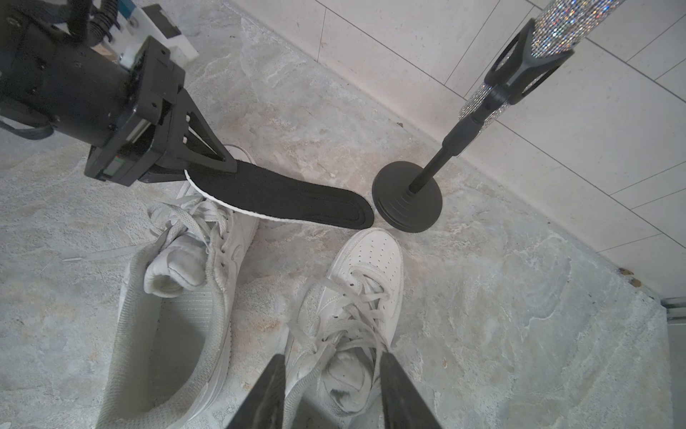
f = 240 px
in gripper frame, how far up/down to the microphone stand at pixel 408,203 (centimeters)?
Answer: down 4.9 centimeters
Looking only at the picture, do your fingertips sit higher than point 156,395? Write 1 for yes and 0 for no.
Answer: 1
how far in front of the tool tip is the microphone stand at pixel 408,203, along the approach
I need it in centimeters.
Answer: about 28.9 centimeters
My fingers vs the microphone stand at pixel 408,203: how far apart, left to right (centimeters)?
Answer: right 11.6 centimeters
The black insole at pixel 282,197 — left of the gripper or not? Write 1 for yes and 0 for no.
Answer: 1
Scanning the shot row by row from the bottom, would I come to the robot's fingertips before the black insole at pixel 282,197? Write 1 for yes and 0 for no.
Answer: 1
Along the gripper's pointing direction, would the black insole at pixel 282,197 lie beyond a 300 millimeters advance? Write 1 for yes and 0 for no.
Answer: 0
